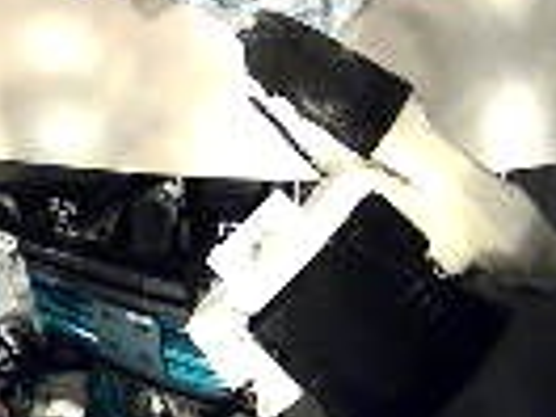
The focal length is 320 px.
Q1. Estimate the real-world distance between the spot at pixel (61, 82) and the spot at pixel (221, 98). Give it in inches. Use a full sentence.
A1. The estimated distance from the spot at pixel (221, 98) to the spot at pixel (61, 82) is 8.3 inches.

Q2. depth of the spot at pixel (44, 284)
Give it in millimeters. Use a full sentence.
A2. From where the picture was taken, the spot at pixel (44, 284) is about 356 millimeters away.

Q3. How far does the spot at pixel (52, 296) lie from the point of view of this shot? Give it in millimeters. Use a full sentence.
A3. The spot at pixel (52, 296) appears at a camera distance of 361 millimeters.

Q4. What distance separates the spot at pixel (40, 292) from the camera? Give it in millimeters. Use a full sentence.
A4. From the lens, the spot at pixel (40, 292) is about 364 millimeters away.

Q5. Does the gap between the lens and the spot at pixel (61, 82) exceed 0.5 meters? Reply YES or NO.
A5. NO

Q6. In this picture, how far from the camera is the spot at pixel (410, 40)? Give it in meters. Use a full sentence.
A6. The spot at pixel (410, 40) lies at roughly 0.250 meters from the camera.

